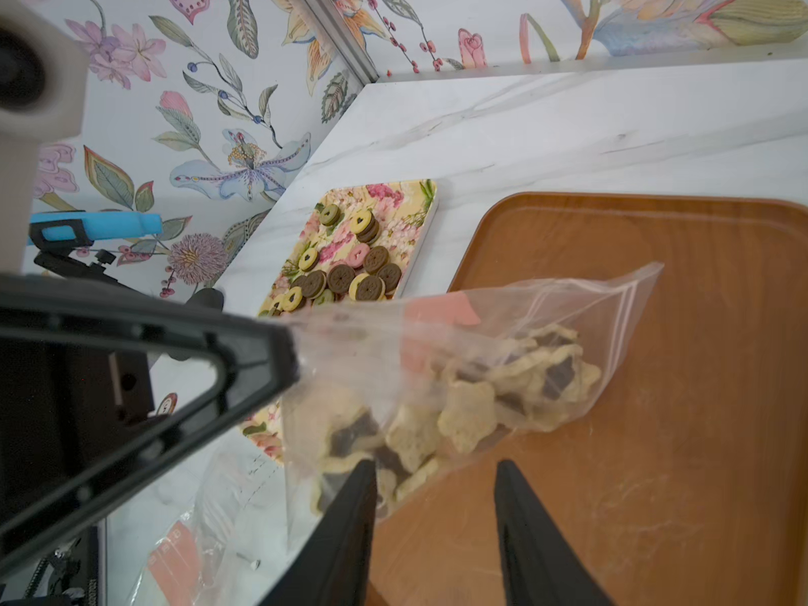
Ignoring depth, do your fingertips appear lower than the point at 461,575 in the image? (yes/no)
No.
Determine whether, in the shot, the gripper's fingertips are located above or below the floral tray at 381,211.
Below.
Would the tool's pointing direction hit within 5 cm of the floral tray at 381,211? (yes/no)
No.
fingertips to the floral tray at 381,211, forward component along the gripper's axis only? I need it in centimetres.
34.7
